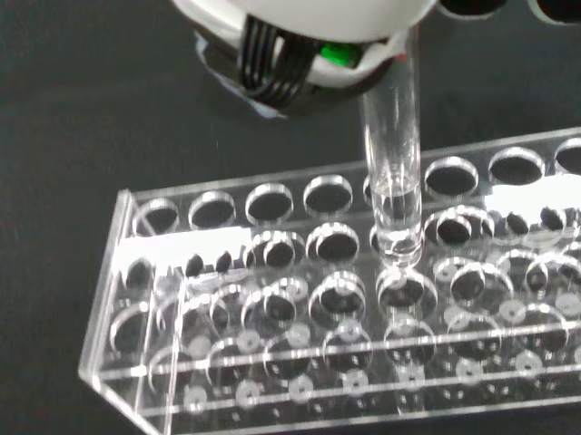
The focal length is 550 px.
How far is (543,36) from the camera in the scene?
372 millimetres

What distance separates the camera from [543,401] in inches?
9.06

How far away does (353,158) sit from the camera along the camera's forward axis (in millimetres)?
335

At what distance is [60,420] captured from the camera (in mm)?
265

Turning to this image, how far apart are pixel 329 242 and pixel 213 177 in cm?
11.1

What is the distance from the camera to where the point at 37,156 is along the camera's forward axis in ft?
1.271

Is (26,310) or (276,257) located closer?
(276,257)

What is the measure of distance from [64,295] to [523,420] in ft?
0.782

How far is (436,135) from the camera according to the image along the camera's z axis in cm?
33.4

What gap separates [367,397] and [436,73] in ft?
0.735

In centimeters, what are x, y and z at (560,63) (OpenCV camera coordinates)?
(16.9, -9.8, 35.4)

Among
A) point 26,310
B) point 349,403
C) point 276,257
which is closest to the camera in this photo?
point 349,403

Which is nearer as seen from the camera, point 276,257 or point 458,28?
point 276,257

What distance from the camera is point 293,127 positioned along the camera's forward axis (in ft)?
1.183

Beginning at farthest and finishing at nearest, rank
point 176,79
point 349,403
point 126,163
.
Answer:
point 176,79 > point 126,163 > point 349,403

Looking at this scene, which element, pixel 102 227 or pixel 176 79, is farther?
pixel 176 79

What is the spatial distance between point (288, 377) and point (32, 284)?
0.168 meters

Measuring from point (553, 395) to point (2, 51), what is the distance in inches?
19.27

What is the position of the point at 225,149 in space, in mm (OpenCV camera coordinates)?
(-44, -45, 360)

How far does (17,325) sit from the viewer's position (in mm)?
303

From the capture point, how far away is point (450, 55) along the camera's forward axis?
37.7 cm

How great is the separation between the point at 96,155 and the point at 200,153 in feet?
0.244

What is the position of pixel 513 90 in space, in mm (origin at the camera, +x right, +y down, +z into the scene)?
(136, -80, 346)
